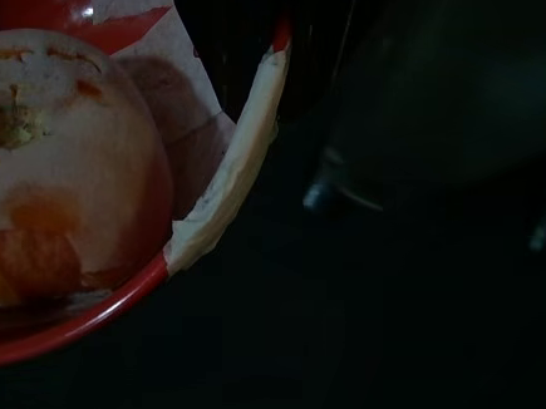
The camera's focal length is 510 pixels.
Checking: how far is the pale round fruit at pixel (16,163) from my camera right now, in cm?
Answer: About 10.1 cm.
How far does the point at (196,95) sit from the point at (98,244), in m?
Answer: They're about 0.045 m apart.
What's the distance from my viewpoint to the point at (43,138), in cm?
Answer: Around 9.8 cm.
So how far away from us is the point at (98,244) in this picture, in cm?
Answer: 9.8 cm.
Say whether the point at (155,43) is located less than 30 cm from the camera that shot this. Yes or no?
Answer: Yes.
